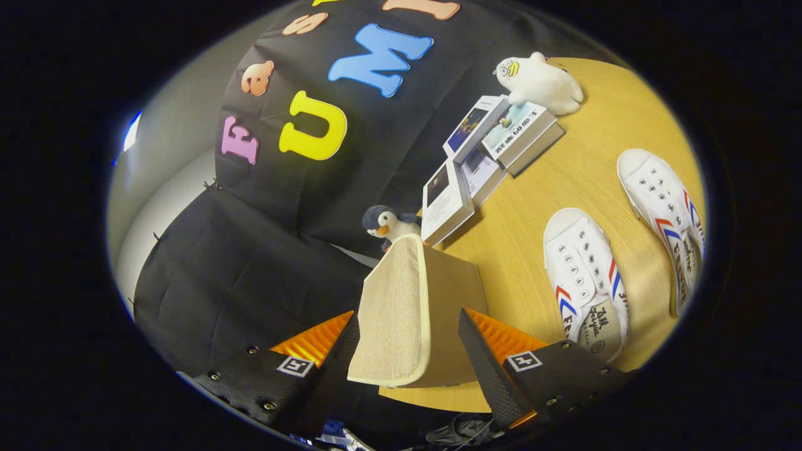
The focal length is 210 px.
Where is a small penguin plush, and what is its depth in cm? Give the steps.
Location: (385, 224)
Edge pixels: (369, 234), (410, 213)
Size in pixels = sqrt((410 - 369)^2 + (234 - 213)^2) = 46 px
Physical size: about 14.2 cm
Distance = focal length * physical size / size in pixels = 210 * 14.2 / 46 = 64.8 cm
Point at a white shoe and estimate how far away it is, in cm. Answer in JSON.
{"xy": [580, 262], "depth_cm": 15.1}
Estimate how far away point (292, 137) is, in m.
0.72
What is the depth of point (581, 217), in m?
0.17
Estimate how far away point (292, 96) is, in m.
0.57
